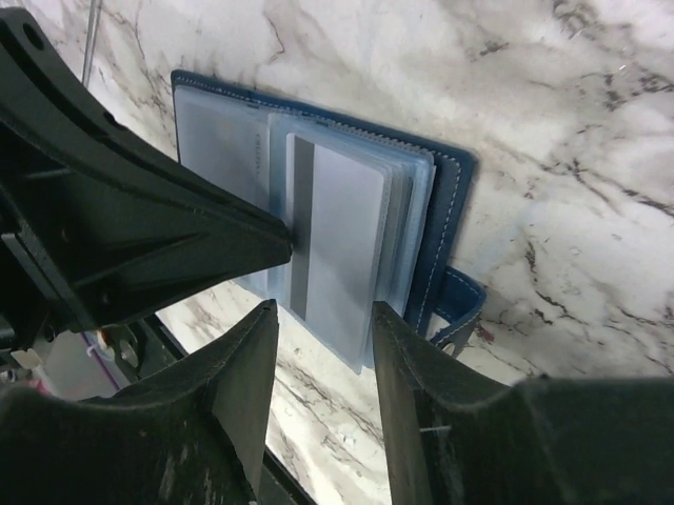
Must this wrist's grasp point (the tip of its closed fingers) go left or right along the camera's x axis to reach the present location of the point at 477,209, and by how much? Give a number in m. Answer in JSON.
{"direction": "right", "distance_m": 0.051}

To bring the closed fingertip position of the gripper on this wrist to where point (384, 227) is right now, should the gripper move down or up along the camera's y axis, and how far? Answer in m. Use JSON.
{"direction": "up", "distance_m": 0.029}

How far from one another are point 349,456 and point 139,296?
5.97 inches

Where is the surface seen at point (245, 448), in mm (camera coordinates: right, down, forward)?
(-23, 47, 99)

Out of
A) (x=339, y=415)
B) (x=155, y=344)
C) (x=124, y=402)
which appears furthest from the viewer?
(x=155, y=344)

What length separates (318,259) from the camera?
17.4 cm

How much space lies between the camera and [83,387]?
60.8cm

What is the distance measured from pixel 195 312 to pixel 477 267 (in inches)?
8.60

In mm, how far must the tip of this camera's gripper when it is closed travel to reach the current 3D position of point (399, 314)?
32

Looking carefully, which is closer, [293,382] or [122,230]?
[122,230]

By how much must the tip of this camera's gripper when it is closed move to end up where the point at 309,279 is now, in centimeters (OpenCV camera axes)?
(-0.8, -0.9, 3.5)

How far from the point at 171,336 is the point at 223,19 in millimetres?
270

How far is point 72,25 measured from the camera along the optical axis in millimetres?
260

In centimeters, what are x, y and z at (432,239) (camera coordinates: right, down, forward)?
(3.2, -0.6, 14.4)

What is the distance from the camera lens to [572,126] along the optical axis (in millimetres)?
112

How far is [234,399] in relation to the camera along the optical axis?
8.9cm

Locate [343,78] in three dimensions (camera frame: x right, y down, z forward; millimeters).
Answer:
(1, -65, 151)

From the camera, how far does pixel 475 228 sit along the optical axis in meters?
0.140

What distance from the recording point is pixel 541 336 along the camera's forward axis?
0.456ft

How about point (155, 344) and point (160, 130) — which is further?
point (155, 344)

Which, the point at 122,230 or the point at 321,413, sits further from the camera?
the point at 321,413

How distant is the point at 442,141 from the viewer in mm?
136

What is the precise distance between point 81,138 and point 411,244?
0.111m

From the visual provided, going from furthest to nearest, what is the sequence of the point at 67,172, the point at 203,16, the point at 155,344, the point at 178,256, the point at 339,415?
the point at 155,344 → the point at 339,415 → the point at 203,16 → the point at 178,256 → the point at 67,172

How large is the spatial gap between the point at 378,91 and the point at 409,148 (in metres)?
0.024

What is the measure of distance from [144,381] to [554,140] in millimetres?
119

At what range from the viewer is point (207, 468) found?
73 millimetres
